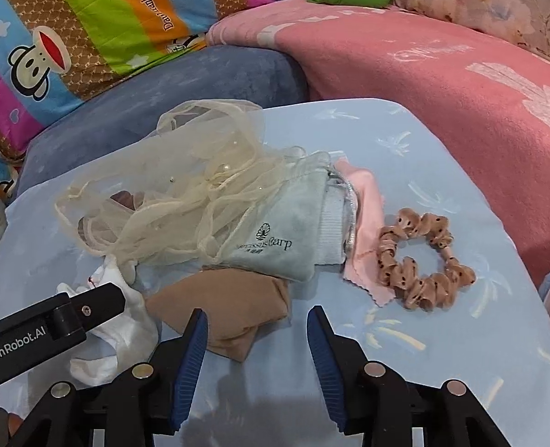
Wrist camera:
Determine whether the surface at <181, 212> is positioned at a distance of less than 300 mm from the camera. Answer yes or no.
yes

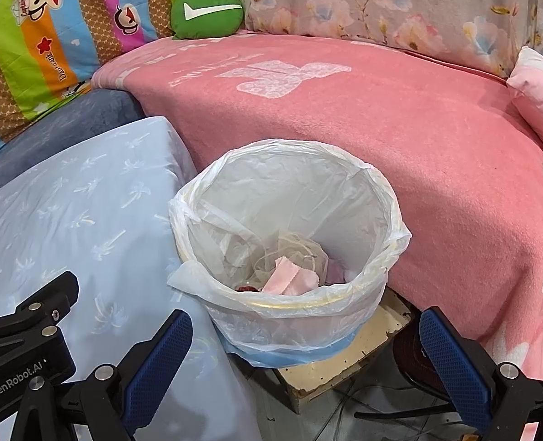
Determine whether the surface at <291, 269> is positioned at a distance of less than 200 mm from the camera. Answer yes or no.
no

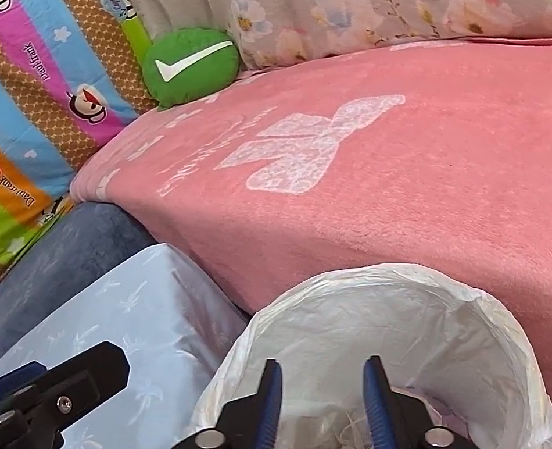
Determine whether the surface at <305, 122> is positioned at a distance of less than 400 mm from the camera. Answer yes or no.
no

